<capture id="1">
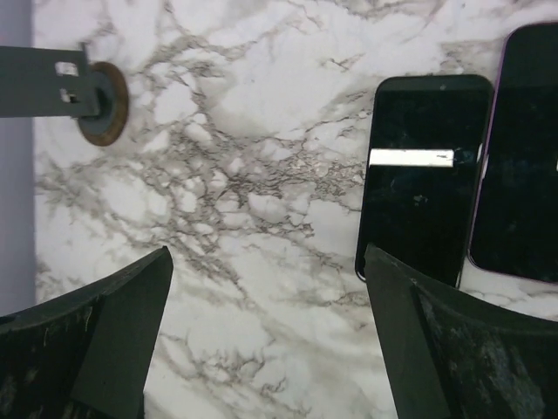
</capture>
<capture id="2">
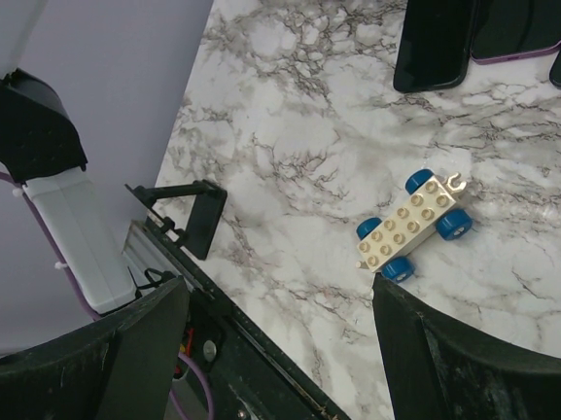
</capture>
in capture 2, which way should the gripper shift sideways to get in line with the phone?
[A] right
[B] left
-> [A]
